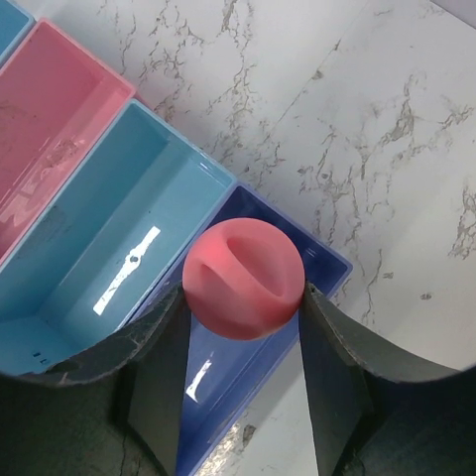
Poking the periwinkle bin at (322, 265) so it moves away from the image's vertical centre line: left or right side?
left
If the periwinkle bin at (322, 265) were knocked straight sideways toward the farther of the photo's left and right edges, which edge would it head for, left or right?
left
